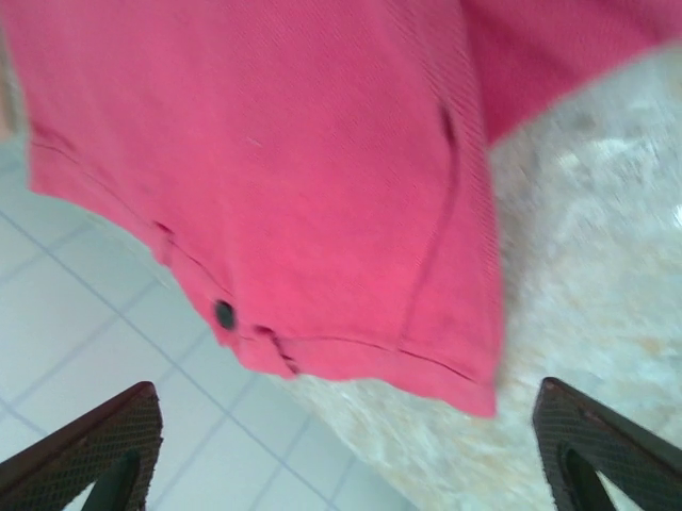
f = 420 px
Input: How far is the spot at pixel 424,21 from me, looking through this camera in cm? Round it. Use a full sentence.
Output: The spot at pixel 424,21 lies at roughly 12 centimeters from the camera.
Input: What's the 3D distance the long pants at 299,181 to the small dark button at 225,313 in cm? Round it. Use a full sentence.
Output: The straight-line distance between the long pants at 299,181 and the small dark button at 225,313 is 13 centimeters.
Input: Guess how far the small dark button at 225,313 is from the lens. [cm] Round it. Use a full sentence.
Output: In this image, the depth of the small dark button at 225,313 is roughly 28 centimeters.
Input: Is the gap between the camera and the long pants at 299,181 smaller than 35 centimeters? Reply YES or NO.
Output: YES
Input: The spot at pixel 234,466 is how far from the spot at pixel 391,492 in cm? Round it. Use a full sentence.
Output: The Euclidean distance from the spot at pixel 391,492 to the spot at pixel 234,466 measures 17 centimeters.
Input: What is the depth value of the spot at pixel 204,31 in cm? Round it. Use a full sentence.
Output: The z-distance from the camera to the spot at pixel 204,31 is 17 centimeters.
Input: Estimate how far from the lens the spot at pixel 391,492 is. [cm] Round it. Use a full sentence.
Output: The image puts the spot at pixel 391,492 at a depth of 44 centimeters.
